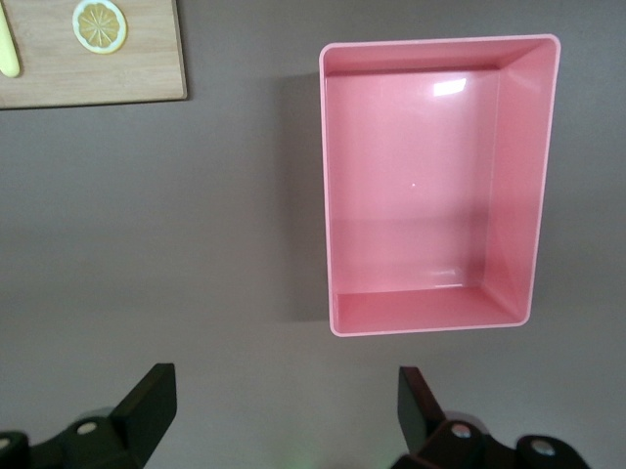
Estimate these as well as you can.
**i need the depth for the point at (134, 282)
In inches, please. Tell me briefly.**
Estimated at 20.9 in.

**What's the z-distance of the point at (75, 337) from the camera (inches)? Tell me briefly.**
Roughly 21.7 in.

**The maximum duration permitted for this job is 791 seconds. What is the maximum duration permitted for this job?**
791 seconds

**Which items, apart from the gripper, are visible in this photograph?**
Pink container, wooden board, citrus slice, pale yellow object

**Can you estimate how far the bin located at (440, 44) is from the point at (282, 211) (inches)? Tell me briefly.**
About 10.5 in apart.

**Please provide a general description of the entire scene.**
The photograph shows a plain grey surface holding an empty pink rectangular container and, in the upper left corner, part of a light wooden board. A round slice of citrus fruit and part of a pale yellow object rest on the board. Two black gripper fingers extend into view from the bottom edge.

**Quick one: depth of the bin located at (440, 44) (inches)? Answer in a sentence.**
I'd say 14.7 in.

